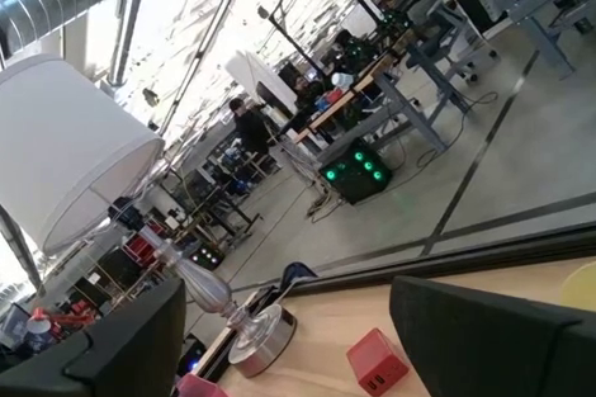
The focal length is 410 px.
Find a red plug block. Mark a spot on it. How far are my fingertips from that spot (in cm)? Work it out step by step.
Where the fingertips would meet: pixel (295, 296), depth ~ 10.9 cm
Red plug block: pixel (378, 368), depth ~ 39.3 cm
Forward = object depth - fingertip depth = 39.3 - 10.9 = 28.4 cm
Right of the fingertips ~ 10.7 cm
Down from the fingertips ~ 11.7 cm
Straight-line distance = sqrt(forward**2 + right**2 + down**2) = sqrt(28.4**2 + 10.7**2 + 11.7**2) = 32.5 cm
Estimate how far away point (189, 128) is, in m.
4.864
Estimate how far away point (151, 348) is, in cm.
7.9
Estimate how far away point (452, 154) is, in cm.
296.9
